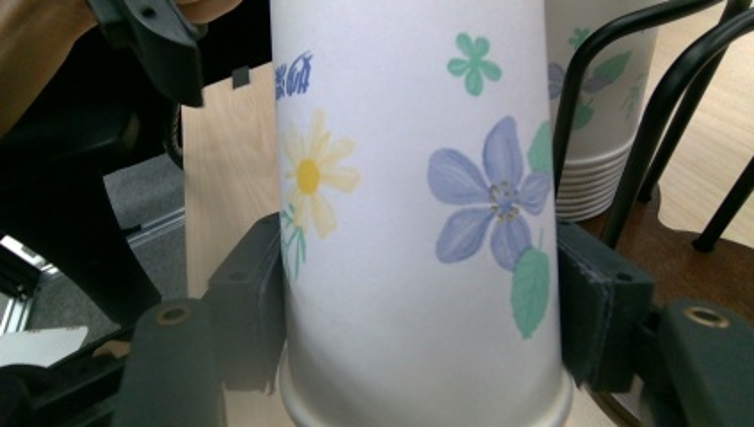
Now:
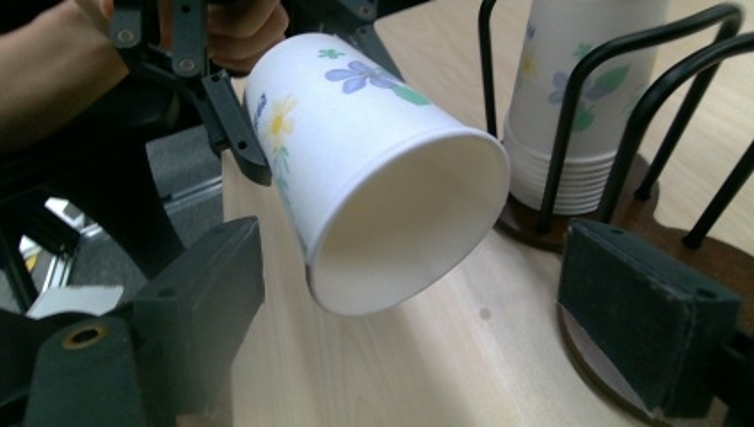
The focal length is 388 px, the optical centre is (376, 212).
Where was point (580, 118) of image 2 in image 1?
[579, 113]
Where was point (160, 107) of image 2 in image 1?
[116, 129]
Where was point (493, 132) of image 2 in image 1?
hidden
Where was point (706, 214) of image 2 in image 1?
[717, 217]
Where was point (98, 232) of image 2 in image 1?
[58, 269]
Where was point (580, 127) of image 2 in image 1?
[579, 124]
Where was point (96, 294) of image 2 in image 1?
[58, 337]
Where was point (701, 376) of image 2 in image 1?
on the gripper
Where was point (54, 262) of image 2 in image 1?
[11, 304]
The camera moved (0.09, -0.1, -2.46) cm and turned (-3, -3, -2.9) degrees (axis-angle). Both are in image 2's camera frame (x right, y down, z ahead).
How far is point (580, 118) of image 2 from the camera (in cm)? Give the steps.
Match in image 1: (579, 113)
Lens distortion: small
With the camera's turn undone = (579, 113) rotated by (3, 3, 2.9) degrees = (614, 99)
Disparity in x = 614 - 580 = 34 px
Pixels from centre = 614 - 376 = 238 px
Depth = (focal length * move right - pixels from centre * move ahead) / disparity = (388 * 0.09 - 238 * (-2.46)) / 34 = (34.92 - (-585.48)) / 34 = 620.4 / 34 = 18.2 cm
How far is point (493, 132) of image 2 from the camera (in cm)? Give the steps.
Match in image 1: hidden, so can't triangulate
Estimated depth ≈ 25.5 cm
